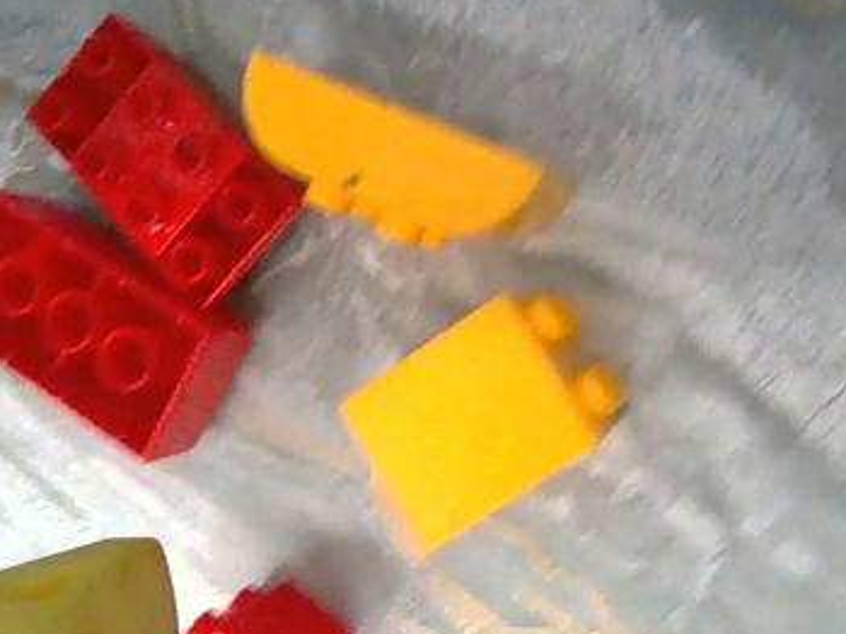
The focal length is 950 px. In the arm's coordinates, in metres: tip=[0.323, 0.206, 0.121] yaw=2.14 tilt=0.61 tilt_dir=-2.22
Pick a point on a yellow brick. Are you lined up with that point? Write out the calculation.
Yellow brick: pixel (474, 417)
Going straight down, the gripper lands at: (636, 458)
Error right in the picture ≈ -0.024 m
Error up in the picture ≈ 0.011 m
Picture right, in the arm's axes = (cos(yaw), sin(yaw)) = (cos(2.14), sin(2.14)) = (-0.539, 0.842)
Picture up, in the arm's axes = (-sin(yaw), cos(yaw)) = (-0.842, -0.539)
Move = error right * picture right + error up * picture up = -0.024 * (-0.539, 0.842) + 0.011 * (-0.842, -0.539) = (0.004, -0.026) m
Goal = tip + move = (0.323, 0.206) + (0.004, -0.026) = (0.327, 0.180) m
Distance to move = sqrt(0.004^2 + (-0.026)^2) = 0.026 m
Lined up (within 0.02 m)? 0.026 >= 0.02, so no
